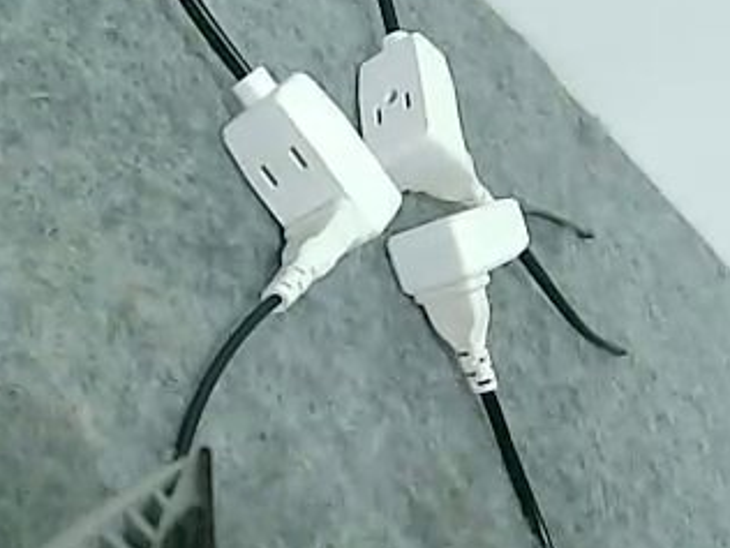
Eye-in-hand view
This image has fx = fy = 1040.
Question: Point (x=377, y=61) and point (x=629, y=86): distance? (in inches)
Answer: 9.0

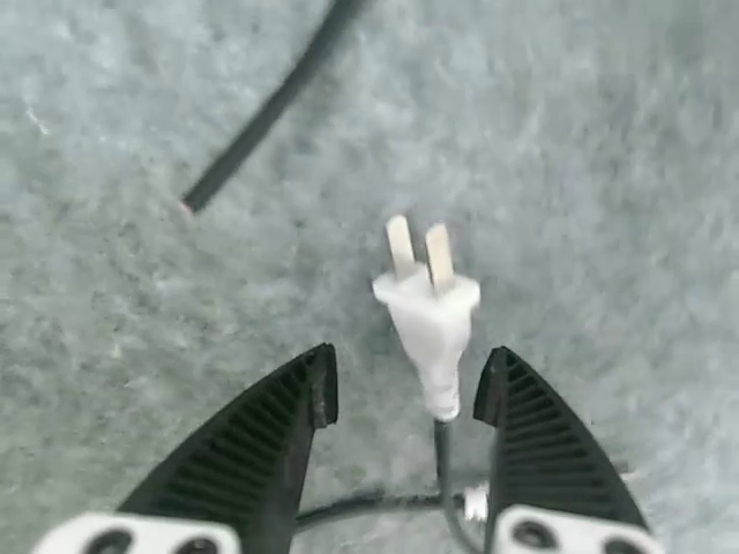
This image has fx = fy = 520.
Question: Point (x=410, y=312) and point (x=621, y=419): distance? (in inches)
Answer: 3.6

